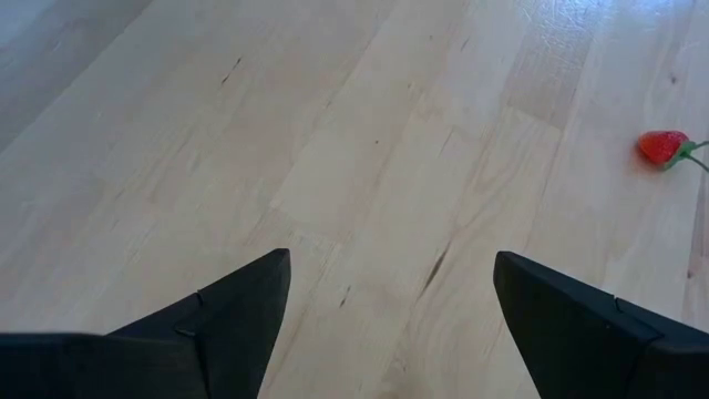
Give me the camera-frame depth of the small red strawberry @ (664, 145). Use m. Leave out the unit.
0.223
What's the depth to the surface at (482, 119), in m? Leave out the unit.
0.231
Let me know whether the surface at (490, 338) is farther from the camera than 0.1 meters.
Yep
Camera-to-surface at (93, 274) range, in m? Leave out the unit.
0.177
